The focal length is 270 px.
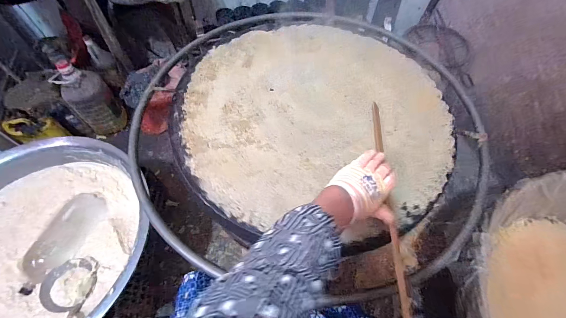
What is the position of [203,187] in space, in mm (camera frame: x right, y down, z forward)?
(-148, 53, 496)

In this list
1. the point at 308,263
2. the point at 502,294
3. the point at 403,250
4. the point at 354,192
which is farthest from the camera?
the point at 403,250

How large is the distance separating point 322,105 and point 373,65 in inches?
8.06

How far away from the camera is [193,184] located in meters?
0.500

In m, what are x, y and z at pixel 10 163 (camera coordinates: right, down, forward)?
(-0.729, 0.011, 0.709)

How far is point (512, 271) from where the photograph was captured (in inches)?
25.96

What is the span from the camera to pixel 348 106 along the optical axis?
0.616m

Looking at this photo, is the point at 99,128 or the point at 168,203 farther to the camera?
the point at 99,128

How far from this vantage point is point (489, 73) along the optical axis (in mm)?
1072

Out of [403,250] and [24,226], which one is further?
[403,250]

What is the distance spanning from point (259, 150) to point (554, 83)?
1023 millimetres

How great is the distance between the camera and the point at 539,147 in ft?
3.053

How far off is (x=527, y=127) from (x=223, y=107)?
1.084 metres

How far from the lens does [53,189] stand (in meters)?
0.718

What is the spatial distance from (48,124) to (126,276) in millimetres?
817

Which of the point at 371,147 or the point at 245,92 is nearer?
the point at 371,147

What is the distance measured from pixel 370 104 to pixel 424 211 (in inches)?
10.33

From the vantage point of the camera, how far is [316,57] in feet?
2.309

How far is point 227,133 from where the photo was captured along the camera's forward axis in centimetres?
56.2

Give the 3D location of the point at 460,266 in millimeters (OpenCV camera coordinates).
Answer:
(379, 231, 567)

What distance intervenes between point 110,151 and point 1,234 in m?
0.309

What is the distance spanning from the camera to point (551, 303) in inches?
24.98

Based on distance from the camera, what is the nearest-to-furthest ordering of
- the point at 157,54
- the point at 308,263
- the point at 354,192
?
the point at 308,263 → the point at 354,192 → the point at 157,54
